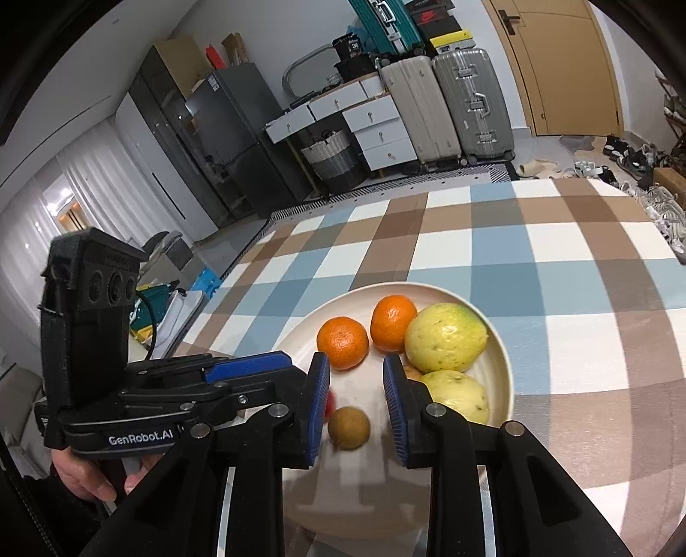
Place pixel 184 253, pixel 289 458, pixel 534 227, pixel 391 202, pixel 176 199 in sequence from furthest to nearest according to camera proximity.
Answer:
pixel 176 199
pixel 184 253
pixel 391 202
pixel 534 227
pixel 289 458

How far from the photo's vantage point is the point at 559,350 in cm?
16.2

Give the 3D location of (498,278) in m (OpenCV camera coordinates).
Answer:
(0.146, -0.018, 0.240)

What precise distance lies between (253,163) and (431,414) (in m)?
2.611

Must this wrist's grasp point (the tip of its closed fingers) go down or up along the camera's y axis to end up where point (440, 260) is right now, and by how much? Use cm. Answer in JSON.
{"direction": "up", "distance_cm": 7.9}

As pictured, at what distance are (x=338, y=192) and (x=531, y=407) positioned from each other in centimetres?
223.8

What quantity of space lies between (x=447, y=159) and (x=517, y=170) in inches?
20.79

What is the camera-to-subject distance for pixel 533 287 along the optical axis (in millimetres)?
213

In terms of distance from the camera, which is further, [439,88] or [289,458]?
[439,88]

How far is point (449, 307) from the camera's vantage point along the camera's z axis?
177 millimetres

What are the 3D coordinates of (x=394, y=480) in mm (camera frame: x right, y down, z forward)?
(28, 129, 152)

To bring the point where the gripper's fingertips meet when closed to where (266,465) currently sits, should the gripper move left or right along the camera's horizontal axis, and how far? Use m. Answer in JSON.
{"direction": "left", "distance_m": 0.024}

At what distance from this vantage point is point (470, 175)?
1.527 metres

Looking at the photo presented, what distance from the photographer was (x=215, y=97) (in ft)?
5.232

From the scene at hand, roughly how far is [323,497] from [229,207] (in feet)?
10.901

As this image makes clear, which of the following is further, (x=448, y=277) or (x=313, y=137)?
(x=313, y=137)

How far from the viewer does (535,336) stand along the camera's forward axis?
0.593 feet

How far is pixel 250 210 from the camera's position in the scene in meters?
2.784

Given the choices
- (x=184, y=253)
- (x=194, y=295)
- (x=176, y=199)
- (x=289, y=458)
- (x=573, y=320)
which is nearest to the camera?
(x=289, y=458)

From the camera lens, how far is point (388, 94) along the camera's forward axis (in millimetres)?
1390

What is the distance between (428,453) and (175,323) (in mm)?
977

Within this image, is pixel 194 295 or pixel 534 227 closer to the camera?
pixel 534 227

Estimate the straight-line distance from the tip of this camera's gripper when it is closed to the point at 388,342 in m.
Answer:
0.081

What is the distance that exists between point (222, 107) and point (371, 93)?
1.359m

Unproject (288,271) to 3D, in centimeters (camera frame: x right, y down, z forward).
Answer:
(-11.1, -4.2, 42.9)

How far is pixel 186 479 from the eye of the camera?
0.148ft

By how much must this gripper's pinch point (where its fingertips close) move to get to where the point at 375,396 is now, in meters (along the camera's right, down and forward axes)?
(0.016, 0.046, 0.079)
